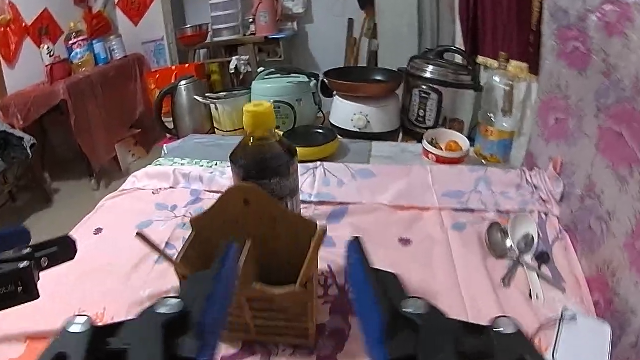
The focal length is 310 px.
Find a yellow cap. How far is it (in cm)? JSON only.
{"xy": [259, 112], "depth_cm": 30.6}
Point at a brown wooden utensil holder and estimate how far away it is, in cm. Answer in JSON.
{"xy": [273, 305], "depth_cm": 30.1}
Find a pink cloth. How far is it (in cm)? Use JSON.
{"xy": [421, 219], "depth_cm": 52.0}
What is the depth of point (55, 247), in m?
0.154
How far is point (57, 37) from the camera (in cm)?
199.5
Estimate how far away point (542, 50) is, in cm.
45.0
